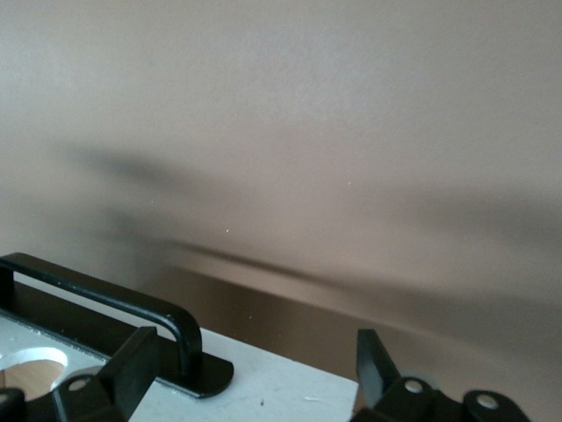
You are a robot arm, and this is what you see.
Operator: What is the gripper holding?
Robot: Nothing that can be seen.
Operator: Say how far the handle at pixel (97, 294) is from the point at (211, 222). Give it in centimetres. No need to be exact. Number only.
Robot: 15
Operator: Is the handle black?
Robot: Yes, it's black.
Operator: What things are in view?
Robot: A black handle on a white board with a round hole, two black gripper fingers, and a plain greyish-brown surface.
